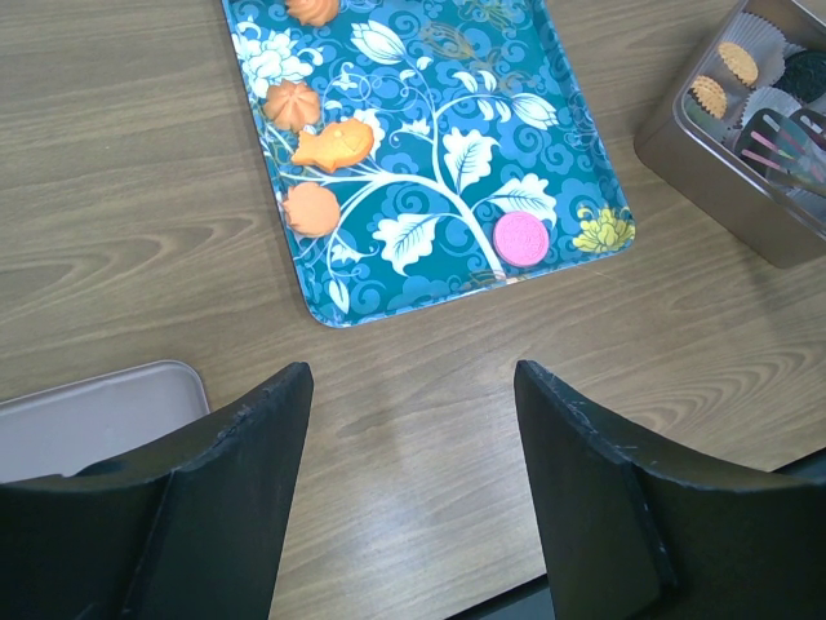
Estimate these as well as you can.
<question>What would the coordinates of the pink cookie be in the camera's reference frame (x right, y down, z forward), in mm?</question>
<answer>(79, -60, 385)</answer>
